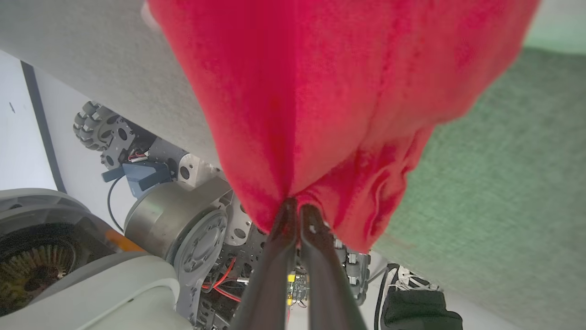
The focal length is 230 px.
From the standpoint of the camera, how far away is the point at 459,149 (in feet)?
0.277

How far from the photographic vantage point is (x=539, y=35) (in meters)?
0.057

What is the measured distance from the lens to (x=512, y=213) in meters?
0.088

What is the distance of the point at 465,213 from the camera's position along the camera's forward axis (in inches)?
3.82

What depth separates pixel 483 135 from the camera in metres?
0.078

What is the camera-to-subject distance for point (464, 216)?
0.098 m

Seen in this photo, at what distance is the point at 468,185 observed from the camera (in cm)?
9.0

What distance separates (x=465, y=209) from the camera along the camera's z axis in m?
0.096

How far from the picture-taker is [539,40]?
56 millimetres
